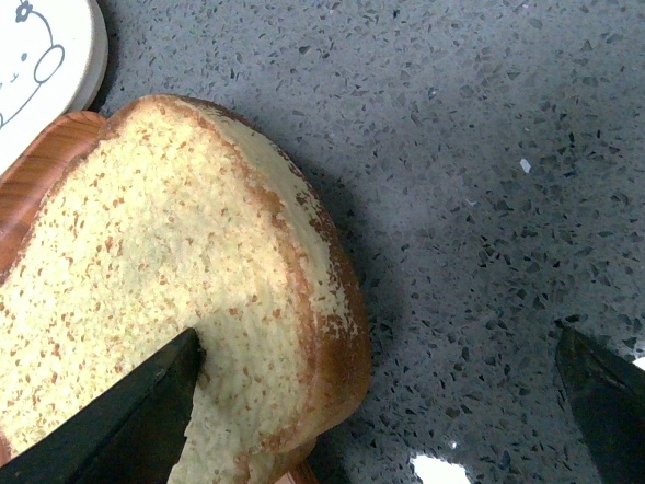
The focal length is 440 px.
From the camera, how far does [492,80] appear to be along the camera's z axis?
11.4 cm

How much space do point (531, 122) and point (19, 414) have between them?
6.70 inches

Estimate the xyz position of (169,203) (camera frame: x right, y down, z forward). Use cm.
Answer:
(-3.7, -0.9, 10.7)

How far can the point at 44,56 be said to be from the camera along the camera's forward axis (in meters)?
0.19

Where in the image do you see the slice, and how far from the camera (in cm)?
(147, 258), 11.1 cm

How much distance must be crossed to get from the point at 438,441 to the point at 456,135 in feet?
0.26

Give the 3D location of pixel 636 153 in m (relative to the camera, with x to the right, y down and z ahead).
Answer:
(0.073, -0.021, 0.099)

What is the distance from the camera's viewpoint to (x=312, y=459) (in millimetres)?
124

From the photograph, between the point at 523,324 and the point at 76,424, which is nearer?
the point at 76,424

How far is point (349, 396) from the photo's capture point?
9.2 centimetres

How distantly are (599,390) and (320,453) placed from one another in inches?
2.93

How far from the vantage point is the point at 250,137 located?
0.338 feet

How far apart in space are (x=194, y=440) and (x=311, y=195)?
0.209 feet

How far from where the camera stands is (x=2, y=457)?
0.564 ft

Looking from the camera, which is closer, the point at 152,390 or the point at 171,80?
the point at 152,390

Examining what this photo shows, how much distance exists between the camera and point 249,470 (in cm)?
9.4

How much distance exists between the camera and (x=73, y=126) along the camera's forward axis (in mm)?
165
